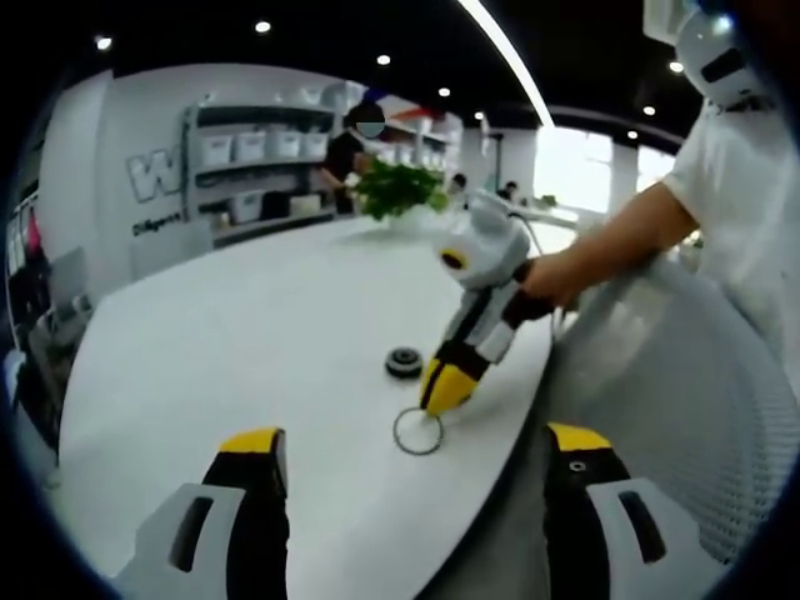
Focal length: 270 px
| the wheel distance from viewpoint (cm) | 29.2 |
| the wheel grasp width (cm) | 4.0 |
